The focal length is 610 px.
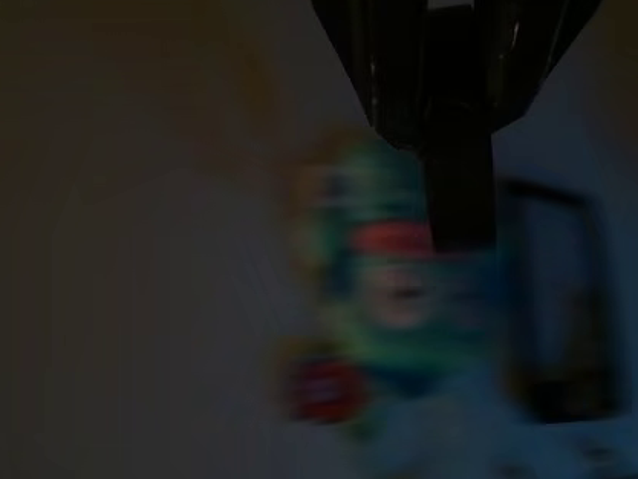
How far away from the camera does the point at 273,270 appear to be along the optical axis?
253mm

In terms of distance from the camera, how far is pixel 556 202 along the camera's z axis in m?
0.281

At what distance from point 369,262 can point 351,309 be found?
0.019m

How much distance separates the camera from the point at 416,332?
223 millimetres

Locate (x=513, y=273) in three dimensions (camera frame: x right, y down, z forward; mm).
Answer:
(86, 15, 260)

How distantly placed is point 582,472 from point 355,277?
139mm

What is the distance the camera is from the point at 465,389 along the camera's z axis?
25.5 cm

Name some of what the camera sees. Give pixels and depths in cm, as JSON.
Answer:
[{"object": "small dark tag", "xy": [456, 176], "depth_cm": 9.2}]

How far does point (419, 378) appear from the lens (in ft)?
0.749

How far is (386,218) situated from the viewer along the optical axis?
230 mm

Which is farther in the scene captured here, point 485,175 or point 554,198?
point 554,198

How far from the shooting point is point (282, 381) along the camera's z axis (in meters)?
0.242

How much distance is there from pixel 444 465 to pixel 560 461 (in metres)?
0.055

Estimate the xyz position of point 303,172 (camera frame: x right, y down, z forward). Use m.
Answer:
(-0.006, -0.029, 0.266)

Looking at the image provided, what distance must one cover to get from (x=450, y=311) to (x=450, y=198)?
140 mm

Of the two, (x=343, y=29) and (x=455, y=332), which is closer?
(x=343, y=29)

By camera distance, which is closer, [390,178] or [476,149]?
[476,149]

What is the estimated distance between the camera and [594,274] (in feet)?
0.912
